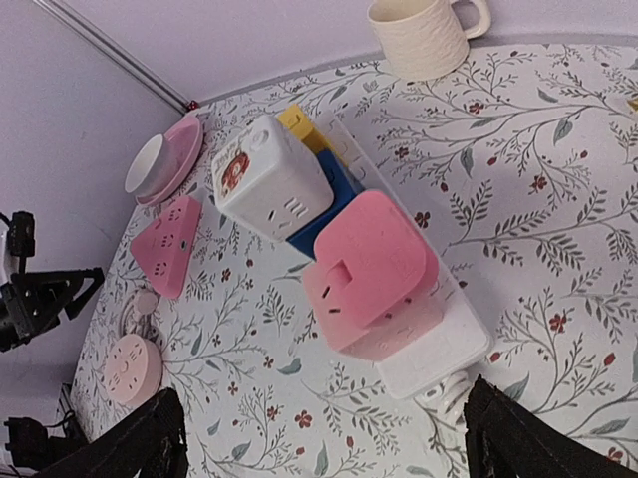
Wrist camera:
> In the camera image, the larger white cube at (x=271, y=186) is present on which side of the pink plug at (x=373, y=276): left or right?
left
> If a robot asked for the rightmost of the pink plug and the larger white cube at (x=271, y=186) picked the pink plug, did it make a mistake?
no
